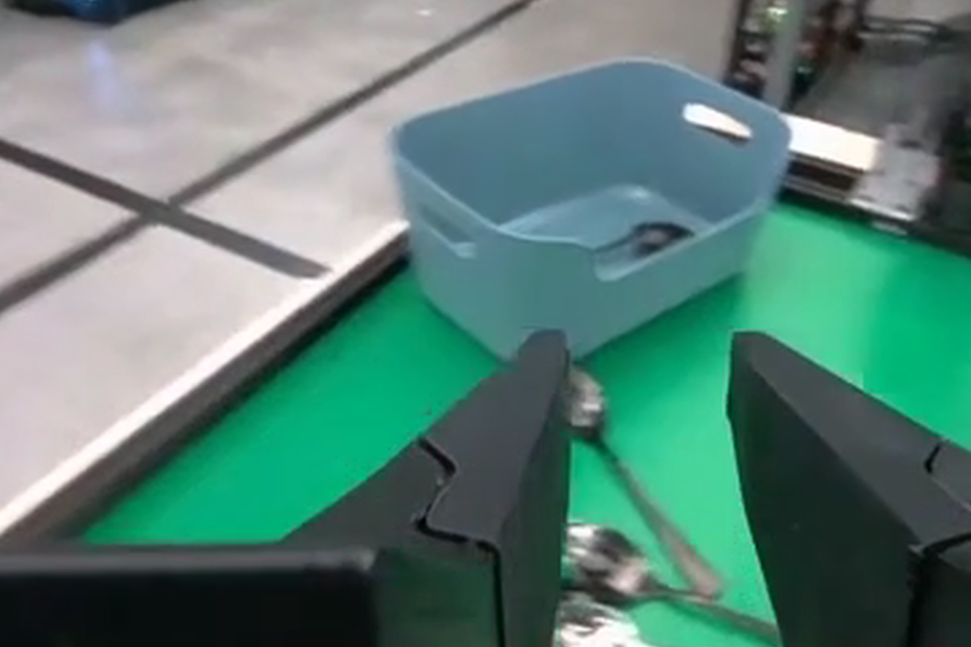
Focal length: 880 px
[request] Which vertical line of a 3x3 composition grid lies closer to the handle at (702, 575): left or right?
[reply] right
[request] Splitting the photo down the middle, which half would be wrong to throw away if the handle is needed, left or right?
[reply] right
